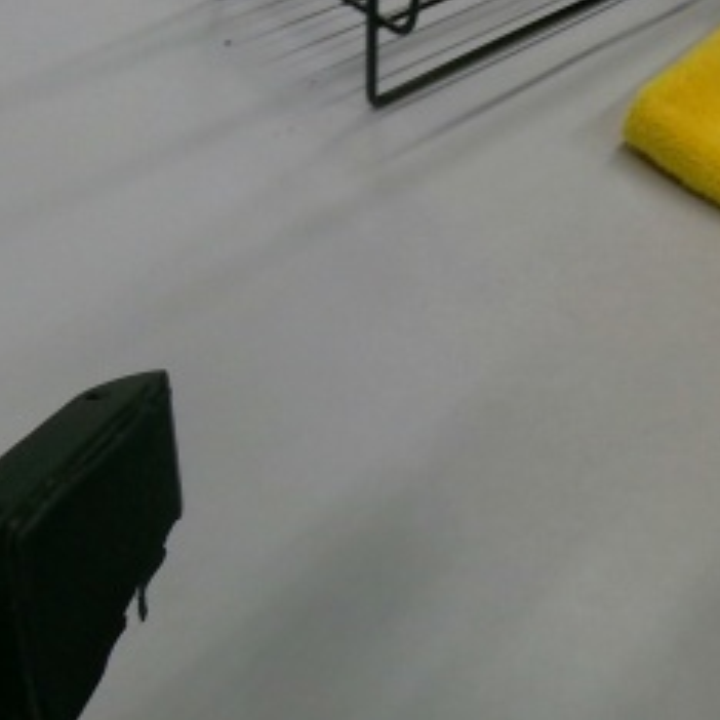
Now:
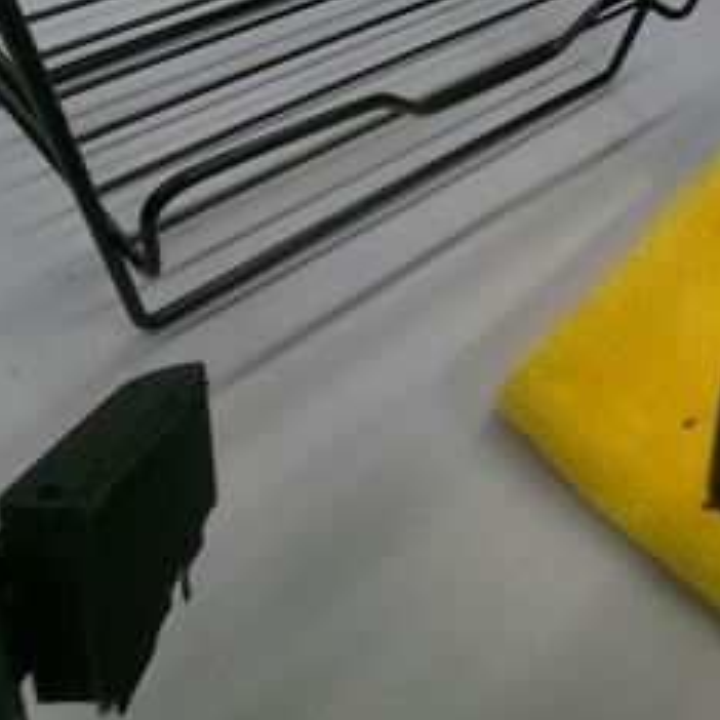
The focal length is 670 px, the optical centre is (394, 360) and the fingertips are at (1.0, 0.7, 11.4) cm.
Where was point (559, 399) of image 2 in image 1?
[670, 112]
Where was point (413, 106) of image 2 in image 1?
out of view
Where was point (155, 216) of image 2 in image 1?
out of view
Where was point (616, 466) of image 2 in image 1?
[714, 150]
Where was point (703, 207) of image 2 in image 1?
out of view
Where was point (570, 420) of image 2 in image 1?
[679, 124]
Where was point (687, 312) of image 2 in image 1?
out of view
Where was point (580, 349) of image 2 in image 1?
[680, 87]
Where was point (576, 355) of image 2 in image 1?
[678, 90]
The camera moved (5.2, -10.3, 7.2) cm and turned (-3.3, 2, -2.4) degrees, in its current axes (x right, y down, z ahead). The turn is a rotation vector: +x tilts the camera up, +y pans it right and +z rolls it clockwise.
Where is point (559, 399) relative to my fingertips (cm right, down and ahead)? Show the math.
Same point in image 1: (670, 112)
Lens distortion: small
Without the rotation = (670, 112) rotated by (3.3, -2, 2.4) degrees = (660, 83)
Shift in y = 83 − 399 = -316 px
Pixels from centre = 83 − 360 = -277 px
Depth = (focal length × move down − pixels from centre × move ahead) / shift = (670 × (-10.3) − (-277) × 7.2) / (-316) = (-6901 − (-1994.4)) / (-316) = -4906.6 / (-316) = 15.5 cm
Right of the camera = (x − centre x) × depth / focal length = (559 − 394) × 15.5 / 670 = 3.8 cm
Down from the camera = (y − centre y) × depth / focal length = (399 − 360) × 15.5 / 670 = 0.9 cm
Offset = (right, down, depth) − fingertips = (3.8, 0.9, 15.5) − (1.0, 0.7, 11.4) = (2.8, 0.2, 4.1) cm
Between the fingers? no
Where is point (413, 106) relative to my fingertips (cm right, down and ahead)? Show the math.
Same point in image 1: out of view, so can't triangulate
Estimated depth ≈ 15.5 cm
Right of the camera = (x − centre x) × depth / focal length = (413 − 394) × 15.5 / 670 = 0.4 cm
Down from the camera = (y − centre y) × depth / focal length = (106 − 360) × 15.5 / 670 = -5.9 cm
Offset = (right, down, depth) − fingertips = (0.4, -5.9, 15.5) − (1.0, 0.7, 11.4) = (-0.6, -6.6, 4.1) cm
Between the fingers? no
